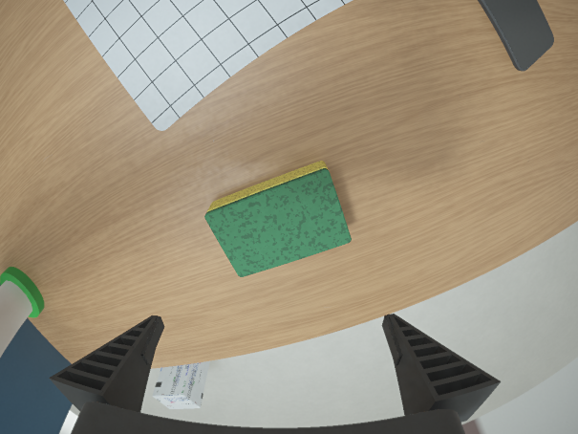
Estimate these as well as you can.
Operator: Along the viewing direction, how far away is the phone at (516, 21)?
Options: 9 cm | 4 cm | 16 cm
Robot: 16 cm
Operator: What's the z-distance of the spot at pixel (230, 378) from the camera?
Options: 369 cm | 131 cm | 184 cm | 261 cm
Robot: 184 cm
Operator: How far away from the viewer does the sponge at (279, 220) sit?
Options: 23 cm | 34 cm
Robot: 23 cm
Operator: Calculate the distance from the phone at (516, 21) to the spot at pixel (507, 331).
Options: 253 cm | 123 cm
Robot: 253 cm
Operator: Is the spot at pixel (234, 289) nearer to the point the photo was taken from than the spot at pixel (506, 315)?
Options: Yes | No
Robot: Yes
